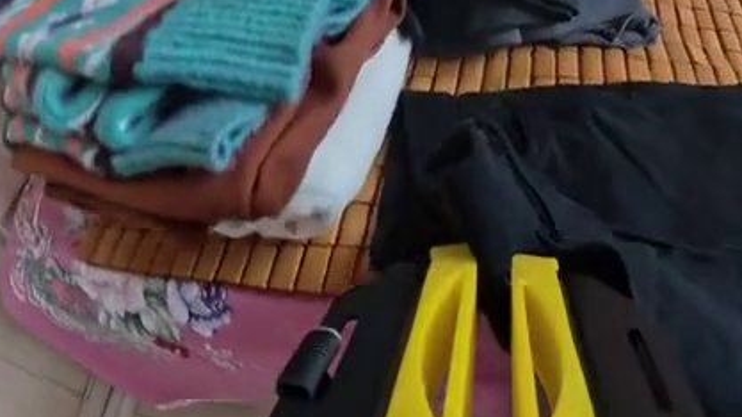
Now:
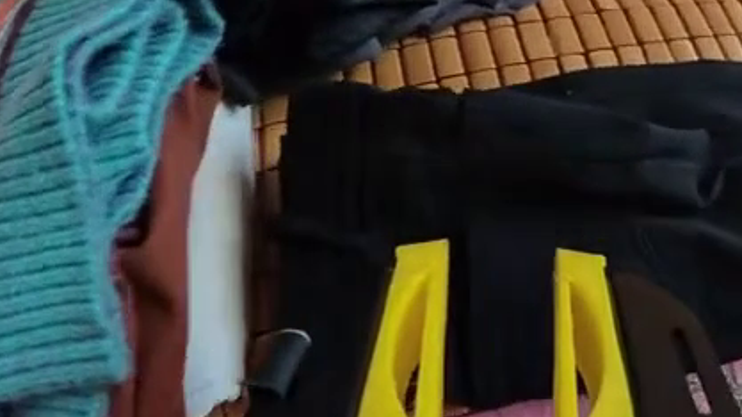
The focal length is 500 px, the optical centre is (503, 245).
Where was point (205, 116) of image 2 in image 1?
[388, 25]
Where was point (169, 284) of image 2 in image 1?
[340, 80]
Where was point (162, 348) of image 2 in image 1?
[314, 115]
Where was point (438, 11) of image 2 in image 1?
[569, 30]
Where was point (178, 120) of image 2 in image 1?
[378, 5]
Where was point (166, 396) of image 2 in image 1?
[302, 143]
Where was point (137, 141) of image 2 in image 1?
out of view
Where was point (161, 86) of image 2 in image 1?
out of view
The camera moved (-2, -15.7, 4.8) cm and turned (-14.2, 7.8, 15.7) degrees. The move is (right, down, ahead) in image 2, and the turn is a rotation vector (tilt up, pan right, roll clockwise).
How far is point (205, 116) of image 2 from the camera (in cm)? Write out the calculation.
Match in image 1: (388, 25)
Lens distortion: too large to triangulate
Depth by eye ≈ 27.2 cm
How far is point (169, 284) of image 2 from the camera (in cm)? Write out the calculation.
Match in image 1: (340, 80)
Lens distortion: too large to triangulate
Depth by eye ≈ 20.5 cm
